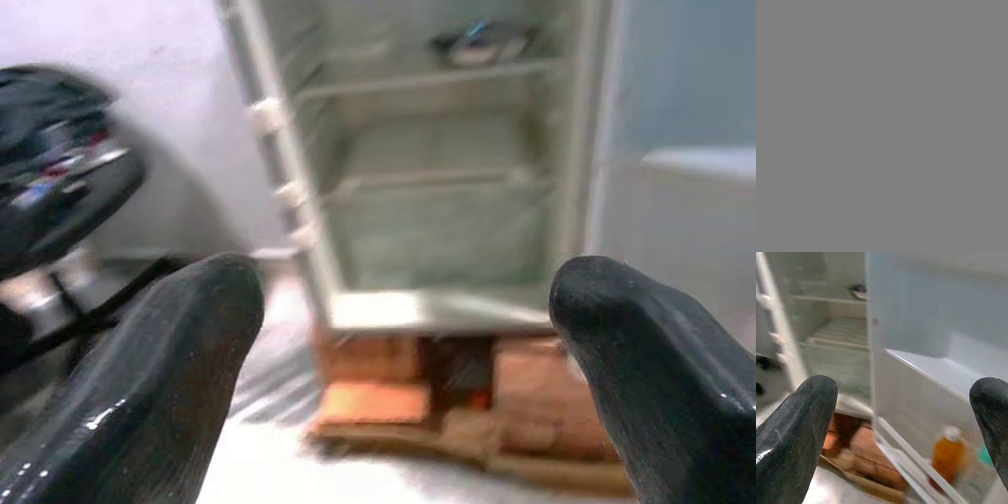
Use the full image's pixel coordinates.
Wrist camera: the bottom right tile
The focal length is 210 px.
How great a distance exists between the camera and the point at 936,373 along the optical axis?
14.59 inches

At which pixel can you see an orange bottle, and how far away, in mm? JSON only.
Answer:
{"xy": [947, 455], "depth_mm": 425}

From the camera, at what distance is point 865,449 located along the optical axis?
74.8 cm

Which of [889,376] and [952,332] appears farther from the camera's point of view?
[889,376]

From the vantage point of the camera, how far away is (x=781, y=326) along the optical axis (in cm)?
73.0

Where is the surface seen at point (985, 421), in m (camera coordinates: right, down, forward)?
(0.043, 0.018, 0.088)

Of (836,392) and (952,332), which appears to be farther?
(952,332)

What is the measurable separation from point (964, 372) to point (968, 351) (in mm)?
36

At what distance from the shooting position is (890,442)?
0.552 metres

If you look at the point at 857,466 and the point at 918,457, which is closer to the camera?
the point at 918,457

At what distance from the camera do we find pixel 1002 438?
0.252 ft

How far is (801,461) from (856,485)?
34.06 inches

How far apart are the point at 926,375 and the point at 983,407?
0.939 feet

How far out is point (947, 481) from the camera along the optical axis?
1.480 ft

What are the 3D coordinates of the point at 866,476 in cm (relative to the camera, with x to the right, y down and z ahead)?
(-6.1, 37.1, 80.3)

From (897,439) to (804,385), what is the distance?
473 millimetres

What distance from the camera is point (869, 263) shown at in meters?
0.362

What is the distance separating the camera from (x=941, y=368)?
0.378 meters
